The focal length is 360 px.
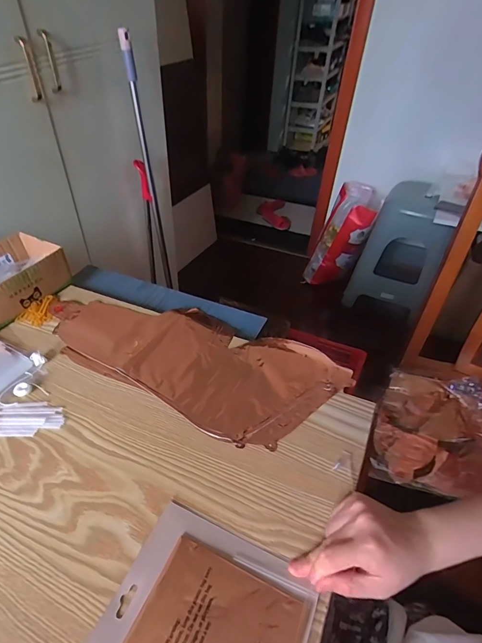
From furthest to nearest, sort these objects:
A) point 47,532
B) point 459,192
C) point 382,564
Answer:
1. point 459,192
2. point 47,532
3. point 382,564

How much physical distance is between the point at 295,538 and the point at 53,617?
0.237 metres

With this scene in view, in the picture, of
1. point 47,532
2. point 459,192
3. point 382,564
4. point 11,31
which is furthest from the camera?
point 459,192

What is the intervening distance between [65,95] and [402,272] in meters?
1.796

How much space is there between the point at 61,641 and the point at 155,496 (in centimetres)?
14.5

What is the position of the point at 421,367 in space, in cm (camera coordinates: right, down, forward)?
(44.4, 12.6, 95.7)

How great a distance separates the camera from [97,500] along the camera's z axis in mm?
361

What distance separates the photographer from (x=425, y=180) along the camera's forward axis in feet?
7.272

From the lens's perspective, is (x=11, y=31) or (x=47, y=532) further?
(x=11, y=31)

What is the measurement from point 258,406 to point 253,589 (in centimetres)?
20.7

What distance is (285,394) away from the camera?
48.9cm

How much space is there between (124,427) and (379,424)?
2.130 feet

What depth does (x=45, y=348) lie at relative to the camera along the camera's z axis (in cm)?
54.0

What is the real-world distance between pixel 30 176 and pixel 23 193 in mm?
43

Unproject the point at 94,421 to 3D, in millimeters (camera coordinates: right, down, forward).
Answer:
(-192, 133, 440)

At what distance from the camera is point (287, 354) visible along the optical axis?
558mm

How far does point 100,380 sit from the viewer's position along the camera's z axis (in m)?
0.494

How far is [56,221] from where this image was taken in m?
0.924

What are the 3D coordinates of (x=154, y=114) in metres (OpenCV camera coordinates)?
(-0.319, -0.718, 1.353)

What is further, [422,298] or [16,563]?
[422,298]

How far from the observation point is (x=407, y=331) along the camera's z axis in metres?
2.168

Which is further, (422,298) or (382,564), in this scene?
(422,298)

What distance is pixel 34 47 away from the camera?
2.612 feet
